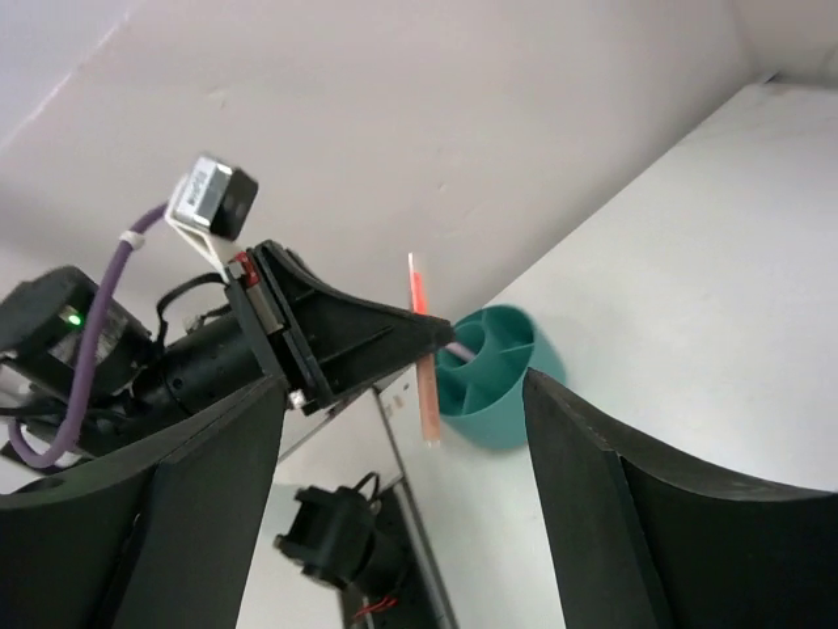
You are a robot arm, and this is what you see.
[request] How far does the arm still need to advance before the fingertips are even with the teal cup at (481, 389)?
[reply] About 21.0 centimetres
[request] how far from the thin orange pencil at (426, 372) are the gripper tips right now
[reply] About 15.8 centimetres
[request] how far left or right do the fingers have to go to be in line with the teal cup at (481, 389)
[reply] 6.9 centimetres to the right
